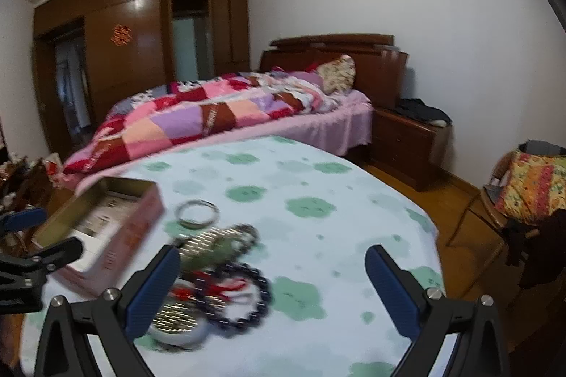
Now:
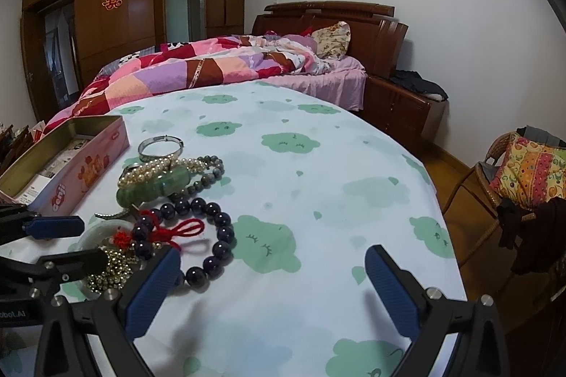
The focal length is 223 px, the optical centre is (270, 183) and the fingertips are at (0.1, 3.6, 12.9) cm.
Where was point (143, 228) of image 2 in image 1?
[200, 287]
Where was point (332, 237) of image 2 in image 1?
[348, 290]
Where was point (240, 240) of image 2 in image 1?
[279, 297]
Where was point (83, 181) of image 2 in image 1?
[129, 246]
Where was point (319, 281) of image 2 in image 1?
[339, 324]
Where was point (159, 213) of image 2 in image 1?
[210, 273]
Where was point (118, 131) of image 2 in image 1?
[155, 197]
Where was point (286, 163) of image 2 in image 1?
[309, 228]
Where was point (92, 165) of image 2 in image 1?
[136, 231]
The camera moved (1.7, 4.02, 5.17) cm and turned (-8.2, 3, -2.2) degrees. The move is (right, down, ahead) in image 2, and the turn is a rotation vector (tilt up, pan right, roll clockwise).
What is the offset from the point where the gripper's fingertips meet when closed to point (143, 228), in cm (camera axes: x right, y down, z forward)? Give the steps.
Same point in image 1: (200, 287)
Lens distortion: too large to triangulate
Depth ≈ 13.5 cm
Right of the camera ≈ -8.9 cm
Down from the camera ≈ 3.1 cm
Offset = (right, down, depth) − fingertips = (-8.9, 3.1, 13.5) − (0.1, 3.6, 12.9) = (-9.0, -0.5, 0.6) cm
Between the fingers? no
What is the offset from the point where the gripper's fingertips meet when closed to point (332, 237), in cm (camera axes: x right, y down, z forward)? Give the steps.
Same point in image 1: (348, 290)
Lens distortion: too large to triangulate
Depth ≈ 15.8 cm
Right of the camera ≈ 4.6 cm
Down from the camera ≈ 4.0 cm
Offset = (right, down, depth) − fingertips = (4.6, 4.0, 15.8) − (0.1, 3.6, 12.9) = (4.5, 0.4, 2.9) cm
Between the fingers? no
